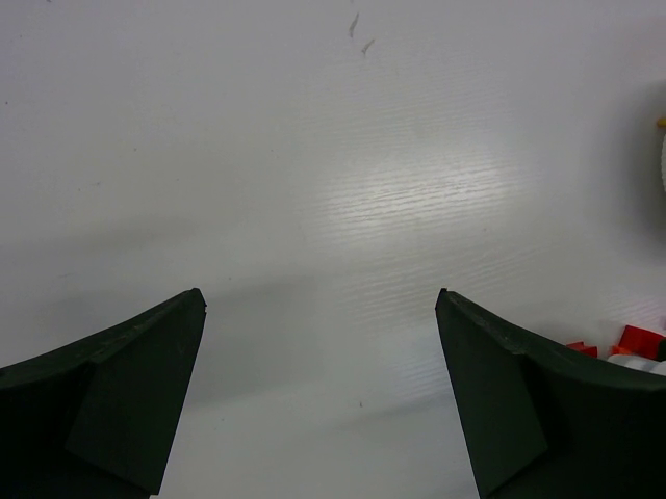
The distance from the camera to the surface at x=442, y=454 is 31.4cm.
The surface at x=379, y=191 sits 29.5cm from the camera.
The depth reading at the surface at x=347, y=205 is 29.2cm.
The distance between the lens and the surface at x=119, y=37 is 26.1cm.
